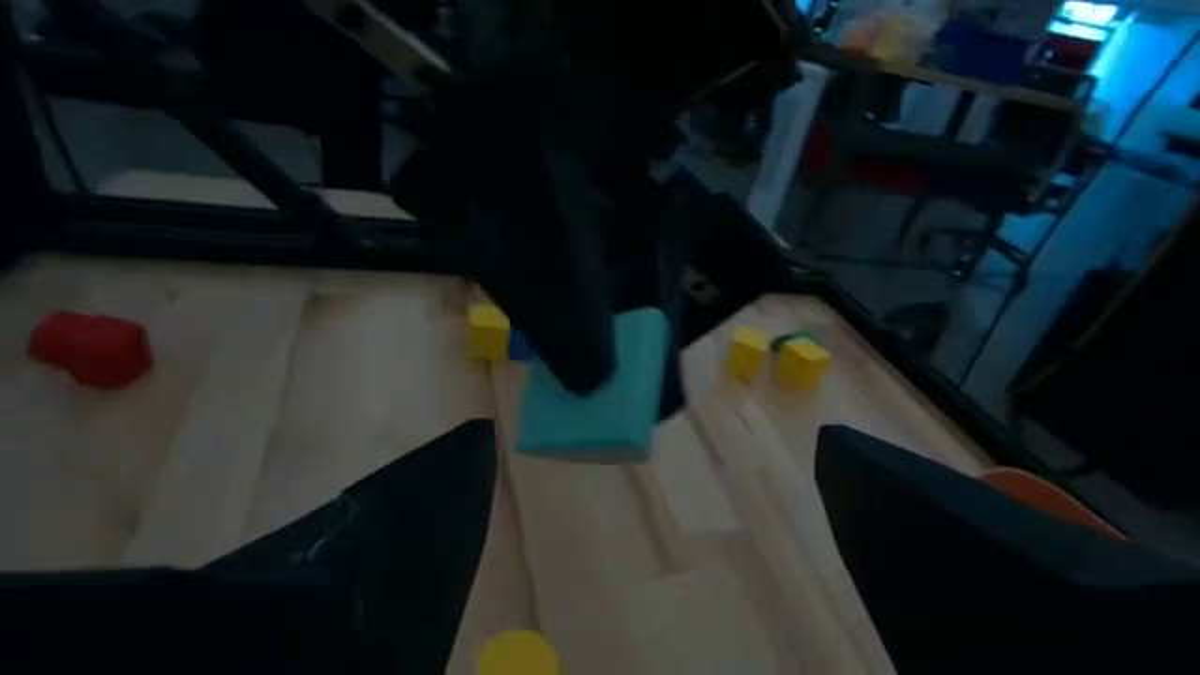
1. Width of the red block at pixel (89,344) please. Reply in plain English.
0.042 meters wide.
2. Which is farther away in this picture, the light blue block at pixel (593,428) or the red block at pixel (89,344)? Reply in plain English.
The more distant is the red block.
